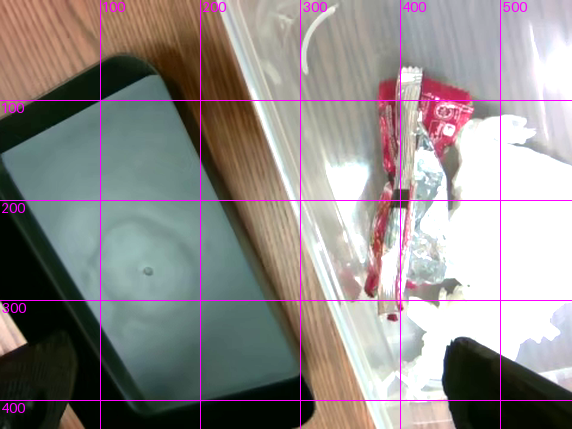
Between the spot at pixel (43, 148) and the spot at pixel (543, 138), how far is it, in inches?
Approx. 13.1 inches
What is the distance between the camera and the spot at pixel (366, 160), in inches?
Approx. 10.0 inches
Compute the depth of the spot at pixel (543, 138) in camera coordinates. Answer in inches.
Approx. 9.5 inches
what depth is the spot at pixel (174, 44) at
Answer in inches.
Approx. 9.6 inches
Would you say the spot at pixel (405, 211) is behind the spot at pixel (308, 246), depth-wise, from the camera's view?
No
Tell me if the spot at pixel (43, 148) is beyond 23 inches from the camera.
No
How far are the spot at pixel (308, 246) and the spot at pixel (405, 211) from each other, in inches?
Approx. 3.5 inches
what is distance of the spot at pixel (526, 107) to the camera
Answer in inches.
Approx. 9.4 inches
